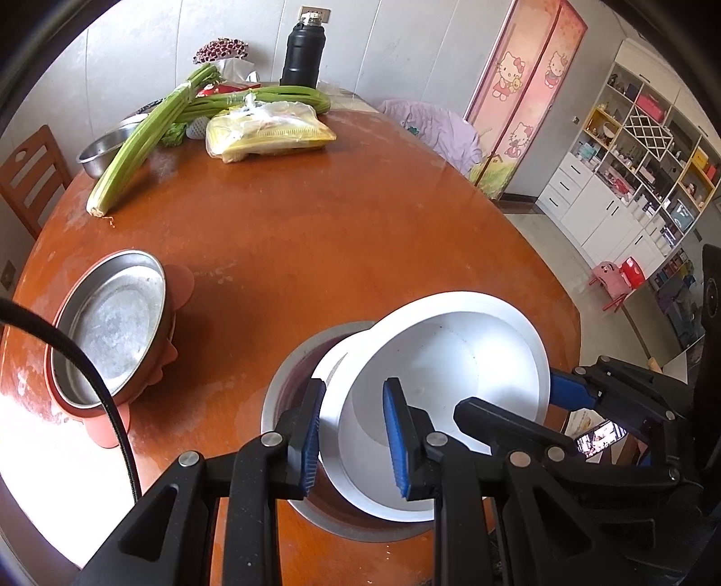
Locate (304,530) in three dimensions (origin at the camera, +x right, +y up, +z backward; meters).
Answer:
(-0.036, -0.147, -0.144)

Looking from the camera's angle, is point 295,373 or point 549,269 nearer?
point 295,373

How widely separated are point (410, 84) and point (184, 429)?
1.54 m

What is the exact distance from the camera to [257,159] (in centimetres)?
37.6

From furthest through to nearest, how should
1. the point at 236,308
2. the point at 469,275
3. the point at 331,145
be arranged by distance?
the point at 331,145 → the point at 469,275 → the point at 236,308

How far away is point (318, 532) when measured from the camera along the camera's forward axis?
0.14 metres

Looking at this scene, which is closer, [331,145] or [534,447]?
[534,447]

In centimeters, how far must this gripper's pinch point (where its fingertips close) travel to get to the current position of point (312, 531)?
11.8

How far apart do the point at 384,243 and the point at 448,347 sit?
0.665 ft

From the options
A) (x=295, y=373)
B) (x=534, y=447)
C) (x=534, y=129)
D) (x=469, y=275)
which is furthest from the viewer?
(x=534, y=129)

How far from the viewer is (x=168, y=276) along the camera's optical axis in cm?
18.1

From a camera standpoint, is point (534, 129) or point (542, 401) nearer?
point (542, 401)

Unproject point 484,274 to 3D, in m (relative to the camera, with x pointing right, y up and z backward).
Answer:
(0.162, 0.052, -0.326)

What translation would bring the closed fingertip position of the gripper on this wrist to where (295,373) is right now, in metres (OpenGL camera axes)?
(-0.038, -0.001, -0.034)

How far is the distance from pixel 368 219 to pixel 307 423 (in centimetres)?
29.4

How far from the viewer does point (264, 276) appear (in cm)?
25.1

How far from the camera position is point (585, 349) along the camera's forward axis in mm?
1416

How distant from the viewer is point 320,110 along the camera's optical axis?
53.9 centimetres

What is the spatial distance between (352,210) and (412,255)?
0.325ft

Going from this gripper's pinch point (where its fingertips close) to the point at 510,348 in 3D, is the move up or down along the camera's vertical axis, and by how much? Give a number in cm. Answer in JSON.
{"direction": "up", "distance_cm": 1.9}

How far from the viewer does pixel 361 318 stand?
248mm

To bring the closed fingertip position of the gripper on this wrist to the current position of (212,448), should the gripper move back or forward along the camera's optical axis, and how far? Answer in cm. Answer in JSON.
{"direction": "forward", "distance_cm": 3.0}

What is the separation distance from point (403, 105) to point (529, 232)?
169.0cm

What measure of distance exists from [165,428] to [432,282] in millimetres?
290

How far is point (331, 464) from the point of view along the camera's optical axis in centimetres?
9.4

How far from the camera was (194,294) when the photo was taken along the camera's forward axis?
225mm

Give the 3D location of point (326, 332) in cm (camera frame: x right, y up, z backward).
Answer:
(-2.1, -1.1, -18.4)
